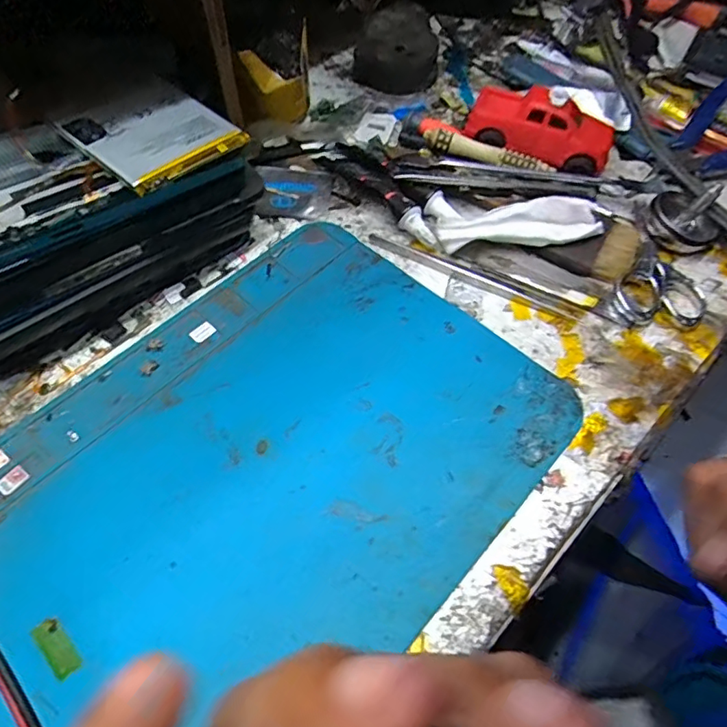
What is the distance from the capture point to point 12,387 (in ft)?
0.885

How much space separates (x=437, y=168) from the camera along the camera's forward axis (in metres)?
0.347

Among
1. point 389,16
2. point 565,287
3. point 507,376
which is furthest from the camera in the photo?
point 389,16

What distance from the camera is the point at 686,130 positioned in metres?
0.371

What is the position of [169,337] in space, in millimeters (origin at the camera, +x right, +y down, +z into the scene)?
(-105, -14, 284)

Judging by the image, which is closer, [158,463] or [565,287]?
[158,463]

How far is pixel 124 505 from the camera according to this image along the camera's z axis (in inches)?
9.33

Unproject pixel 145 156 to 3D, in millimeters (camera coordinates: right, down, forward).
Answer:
(-100, -95, 242)

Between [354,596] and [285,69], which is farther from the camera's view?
[285,69]

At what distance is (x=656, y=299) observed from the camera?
30.3 centimetres

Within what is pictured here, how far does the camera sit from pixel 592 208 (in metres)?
0.328

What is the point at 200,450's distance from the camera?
0.252 metres

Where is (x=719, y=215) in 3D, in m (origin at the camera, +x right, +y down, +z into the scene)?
(0.211, -0.087, 0.313)

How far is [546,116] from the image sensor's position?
0.336m

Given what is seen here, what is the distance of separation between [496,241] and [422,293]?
0.180ft

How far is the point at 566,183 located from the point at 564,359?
126 millimetres

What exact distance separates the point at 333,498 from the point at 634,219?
0.835 ft

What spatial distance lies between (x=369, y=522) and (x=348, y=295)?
0.130 meters

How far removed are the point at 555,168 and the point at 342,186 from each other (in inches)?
5.49

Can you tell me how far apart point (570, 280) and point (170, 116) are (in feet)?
0.762

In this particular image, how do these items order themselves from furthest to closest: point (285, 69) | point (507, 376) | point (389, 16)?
1. point (389, 16)
2. point (285, 69)
3. point (507, 376)

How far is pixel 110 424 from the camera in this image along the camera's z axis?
258 millimetres

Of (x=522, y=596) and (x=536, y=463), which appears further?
(x=536, y=463)
